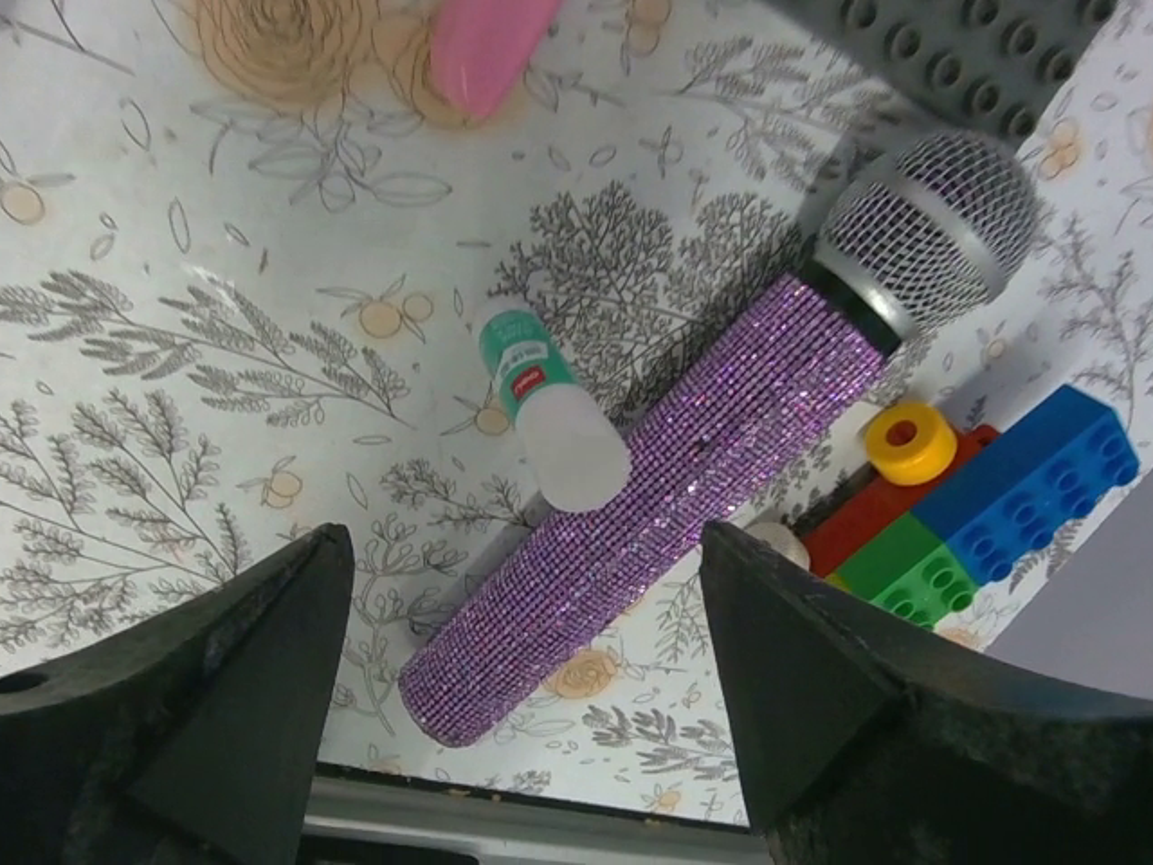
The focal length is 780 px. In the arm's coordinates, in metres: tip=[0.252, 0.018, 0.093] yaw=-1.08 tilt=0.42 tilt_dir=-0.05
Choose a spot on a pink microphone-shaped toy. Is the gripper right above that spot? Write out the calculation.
Pink microphone-shaped toy: pixel (932, 220)
Going straight down, the gripper lands at: (454, 352)
Gap right in the picture ≈ 0.115 m
Gap up in the picture ≈ 0.042 m
Picture right, in the arm's axes = (cos(yaw), sin(yaw)) = (cos(-1.08), sin(-1.08)) = (0.471, -0.882)
Picture up, in the arm's axes = (-sin(yaw), cos(yaw)) = (0.882, 0.471)
Move = gap right · picture right + gap up · picture up = 0.115 · (0.471, -0.882) + 0.042 · (0.882, 0.471) = (0.091, -0.082) m
New position = tip + move = (0.252, 0.018) + (0.091, -0.082) = (0.343, -0.064) m
Distance to move = √(0.091² + (-0.082)²) = 0.122 m
Lined up (within 0.02 m)? 0.122 ≥ 0.02, so no
